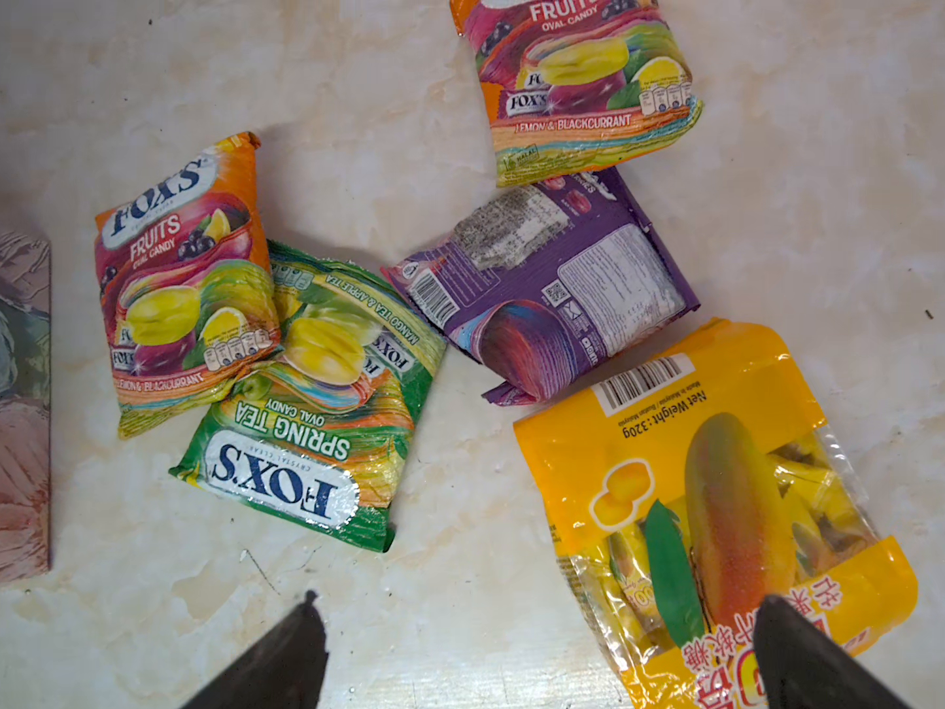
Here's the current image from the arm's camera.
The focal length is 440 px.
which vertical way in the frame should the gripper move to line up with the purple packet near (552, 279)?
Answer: up
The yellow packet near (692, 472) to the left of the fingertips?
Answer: No
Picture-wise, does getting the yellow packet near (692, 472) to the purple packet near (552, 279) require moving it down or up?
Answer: up
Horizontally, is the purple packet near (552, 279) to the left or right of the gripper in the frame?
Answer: right
